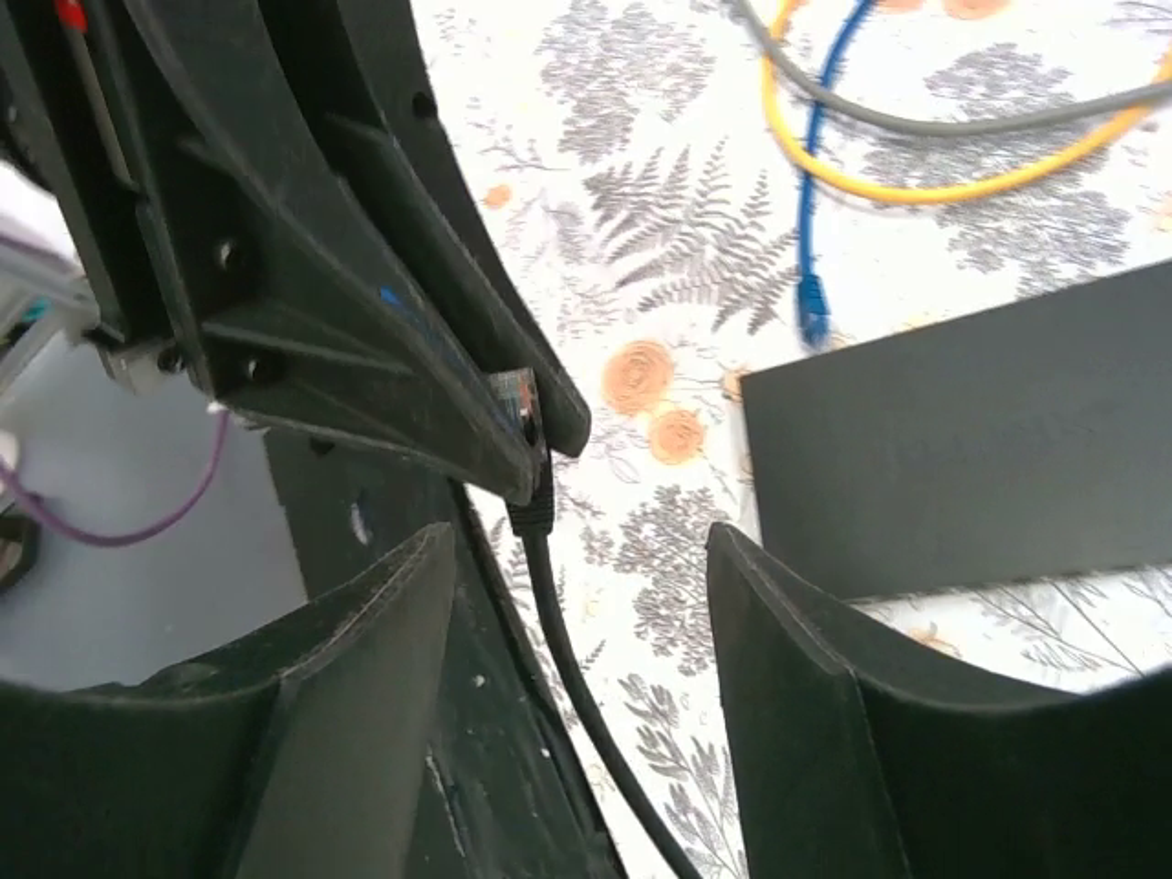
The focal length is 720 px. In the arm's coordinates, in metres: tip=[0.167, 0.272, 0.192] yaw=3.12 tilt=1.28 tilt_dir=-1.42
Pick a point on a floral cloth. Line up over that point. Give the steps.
Floral cloth: at (632, 182)
Going straight down, the gripper lands at: (800, 630)
Error right in the picture ~ -0.065 m
Error up in the picture ~ 0.249 m
Picture right, in the arm's axes = (cos(yaw), sin(yaw)) = (cos(3.12), sin(3.12)) = (-1.000, 0.022)
Picture up, in the arm's axes = (-sin(yaw), cos(yaw)) = (-0.022, -1.000)
Move = error right * picture right + error up * picture up = -0.065 * (-1.000, 0.022) + 0.249 * (-0.022, -1.000) = (0.060, -0.250) m
Goal = tip + move = (0.167, 0.272) + (0.060, -0.250) = (0.227, 0.022) m
Distance to move = sqrt(0.060**2 + (-0.250)**2) = 0.257 m
Lined up before moving (within 0.02 m)? 0.257 >= 0.02, so no
